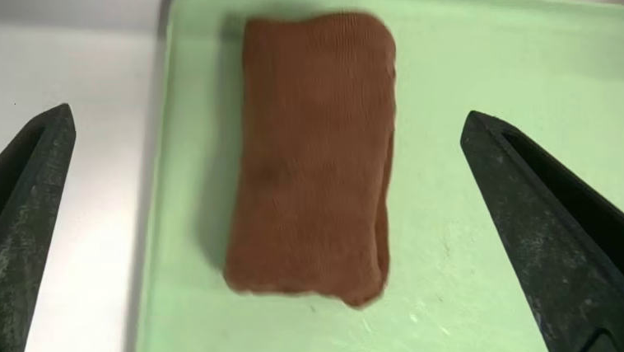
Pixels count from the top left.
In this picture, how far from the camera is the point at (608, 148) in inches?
Depth: 13.0 inches.
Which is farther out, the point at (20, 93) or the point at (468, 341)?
The point at (468, 341), by depth.
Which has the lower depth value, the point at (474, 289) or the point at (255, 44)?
the point at (255, 44)
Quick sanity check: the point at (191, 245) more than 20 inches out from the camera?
No
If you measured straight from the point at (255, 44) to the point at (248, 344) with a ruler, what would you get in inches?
Straight line: 6.0 inches.
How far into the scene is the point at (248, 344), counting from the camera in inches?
It's about 10.9 inches away.
